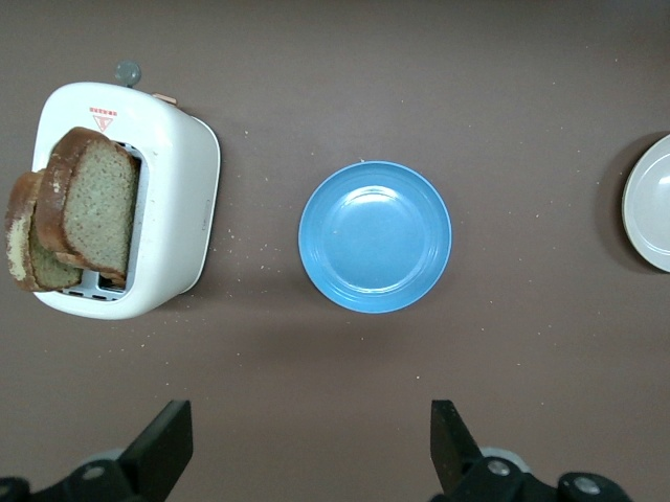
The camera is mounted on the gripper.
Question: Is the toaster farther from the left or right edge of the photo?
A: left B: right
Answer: B

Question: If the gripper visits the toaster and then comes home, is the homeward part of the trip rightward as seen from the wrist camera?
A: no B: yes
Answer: B

